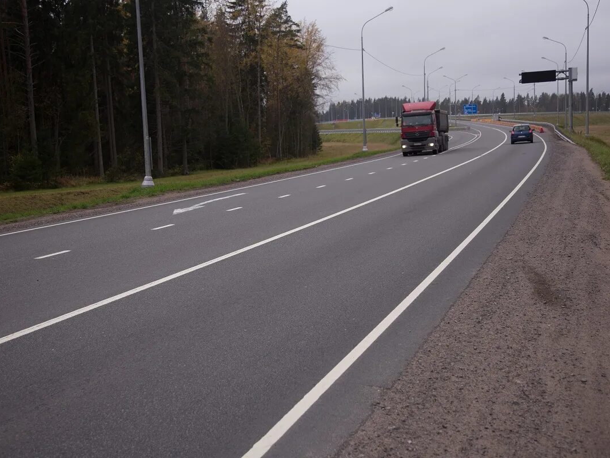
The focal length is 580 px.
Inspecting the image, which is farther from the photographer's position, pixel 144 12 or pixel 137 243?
pixel 144 12

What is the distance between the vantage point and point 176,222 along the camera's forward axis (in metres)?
14.2

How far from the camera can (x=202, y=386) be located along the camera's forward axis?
15.8ft

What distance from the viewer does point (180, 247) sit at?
1085cm

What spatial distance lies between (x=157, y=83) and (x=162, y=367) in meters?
39.1

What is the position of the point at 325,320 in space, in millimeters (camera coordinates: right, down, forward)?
(224, 1031, 6482)

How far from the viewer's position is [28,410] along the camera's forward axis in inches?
175

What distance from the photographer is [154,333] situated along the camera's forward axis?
20.1 feet

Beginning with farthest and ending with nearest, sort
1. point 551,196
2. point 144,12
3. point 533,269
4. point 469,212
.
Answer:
1. point 144,12
2. point 551,196
3. point 469,212
4. point 533,269

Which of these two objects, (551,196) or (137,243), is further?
(551,196)

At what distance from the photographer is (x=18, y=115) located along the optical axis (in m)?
36.0

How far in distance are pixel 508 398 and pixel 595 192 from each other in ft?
51.1

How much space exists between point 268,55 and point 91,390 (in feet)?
176

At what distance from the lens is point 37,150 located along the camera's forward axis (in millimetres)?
34551

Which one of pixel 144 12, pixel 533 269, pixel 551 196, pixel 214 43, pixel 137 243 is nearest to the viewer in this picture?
pixel 533 269

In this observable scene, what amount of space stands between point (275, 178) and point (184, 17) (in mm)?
22491

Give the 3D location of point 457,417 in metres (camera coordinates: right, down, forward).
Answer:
(1.12, 1.38, 4.24)

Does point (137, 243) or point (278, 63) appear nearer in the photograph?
point (137, 243)

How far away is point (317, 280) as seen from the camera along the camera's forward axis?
8231 millimetres

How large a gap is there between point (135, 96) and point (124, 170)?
6.06m

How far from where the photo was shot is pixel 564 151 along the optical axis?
128 ft

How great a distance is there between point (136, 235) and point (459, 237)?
22.4 feet

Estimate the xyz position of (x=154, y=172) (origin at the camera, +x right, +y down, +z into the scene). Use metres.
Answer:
(-11.36, -4.24, 43.17)
